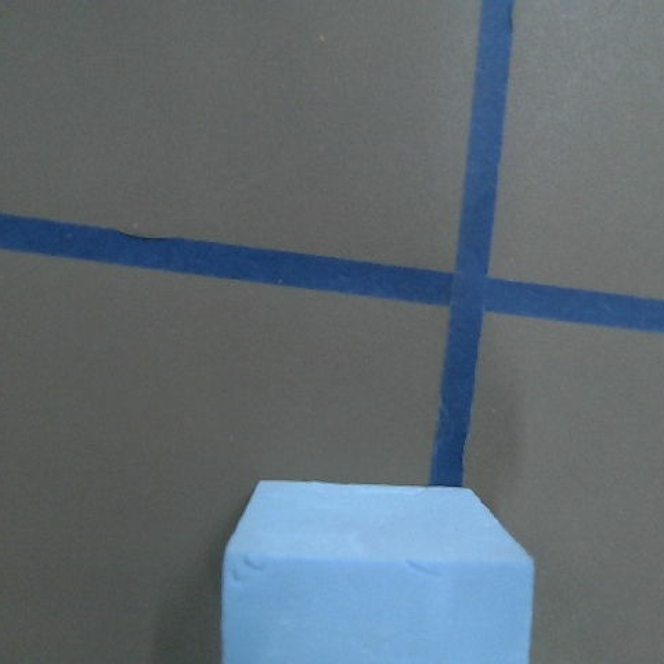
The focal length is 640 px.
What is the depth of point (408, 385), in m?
0.186
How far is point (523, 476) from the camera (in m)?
0.187
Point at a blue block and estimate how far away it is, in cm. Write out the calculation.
Position in the image: (345, 573)
Edges: (223, 572), (533, 572)
Apparent span = 533 - 223 = 310 px
Real span ≈ 6.1 cm
Distance from the camera = focal length × real span / apparent span = 640 × 6.1 / 310 = 12.6 cm
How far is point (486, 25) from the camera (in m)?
0.187
